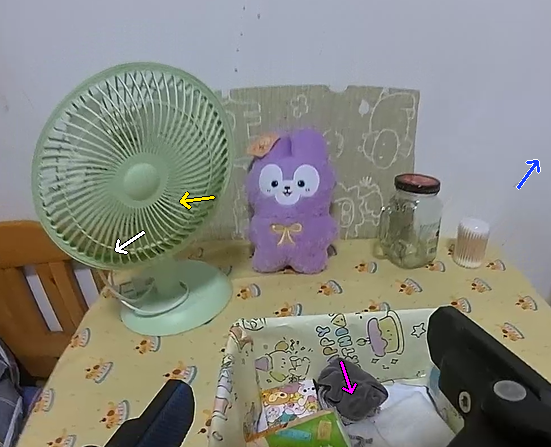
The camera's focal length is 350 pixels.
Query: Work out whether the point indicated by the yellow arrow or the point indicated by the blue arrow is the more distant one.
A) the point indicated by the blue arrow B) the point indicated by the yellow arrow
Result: A
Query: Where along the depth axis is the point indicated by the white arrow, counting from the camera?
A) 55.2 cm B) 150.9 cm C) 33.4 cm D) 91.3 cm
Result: C
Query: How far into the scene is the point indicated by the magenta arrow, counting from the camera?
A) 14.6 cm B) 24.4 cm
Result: B
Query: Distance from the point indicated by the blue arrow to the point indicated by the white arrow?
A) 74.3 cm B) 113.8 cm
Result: A
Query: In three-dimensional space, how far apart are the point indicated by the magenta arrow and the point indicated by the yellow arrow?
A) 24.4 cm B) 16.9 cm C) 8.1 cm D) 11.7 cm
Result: A
